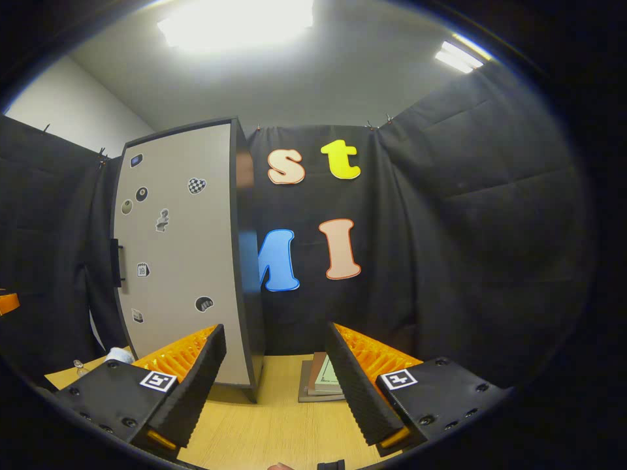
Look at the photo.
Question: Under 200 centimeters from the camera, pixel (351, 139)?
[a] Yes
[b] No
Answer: a

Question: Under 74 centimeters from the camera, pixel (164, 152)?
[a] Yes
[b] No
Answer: a

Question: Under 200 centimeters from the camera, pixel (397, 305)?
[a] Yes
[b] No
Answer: a

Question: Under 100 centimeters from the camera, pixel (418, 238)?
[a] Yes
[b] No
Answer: a

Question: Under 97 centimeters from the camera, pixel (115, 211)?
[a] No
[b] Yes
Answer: b

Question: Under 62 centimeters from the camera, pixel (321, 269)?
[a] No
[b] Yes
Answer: a

